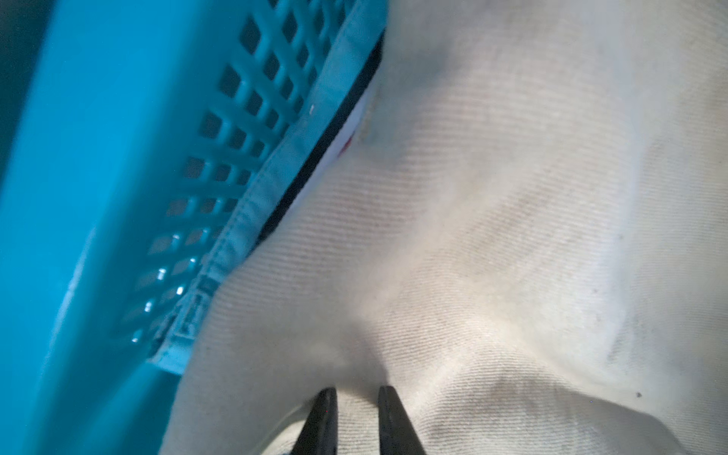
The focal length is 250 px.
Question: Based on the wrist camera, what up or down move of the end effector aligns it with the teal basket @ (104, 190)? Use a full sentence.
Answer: To bring the jaws onto the teal basket vertically in the wrist view, the gripper should travel 7.3 cm up.

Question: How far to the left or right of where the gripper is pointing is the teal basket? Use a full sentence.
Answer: Centering the tool tip on the teal basket calls for a sideways translation of 5.0 cm to the left.

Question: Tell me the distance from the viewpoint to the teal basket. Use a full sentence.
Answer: The camera's distance to the teal basket comes out to 5.0 cm.

